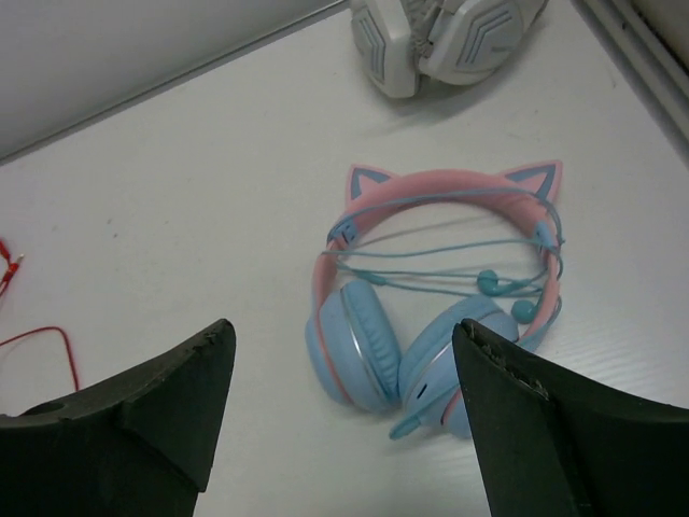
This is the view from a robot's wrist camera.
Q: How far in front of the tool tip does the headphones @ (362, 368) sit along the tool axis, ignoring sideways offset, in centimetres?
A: About 3.7cm, forward only.
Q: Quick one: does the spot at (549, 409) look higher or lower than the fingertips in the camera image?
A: The spot at (549, 409) is lower in the camera image.
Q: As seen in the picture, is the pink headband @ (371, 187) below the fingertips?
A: No.
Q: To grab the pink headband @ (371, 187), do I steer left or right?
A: Confirmed: right.
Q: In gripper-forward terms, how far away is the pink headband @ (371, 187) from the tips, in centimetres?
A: 20.4cm.
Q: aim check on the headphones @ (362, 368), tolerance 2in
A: No.
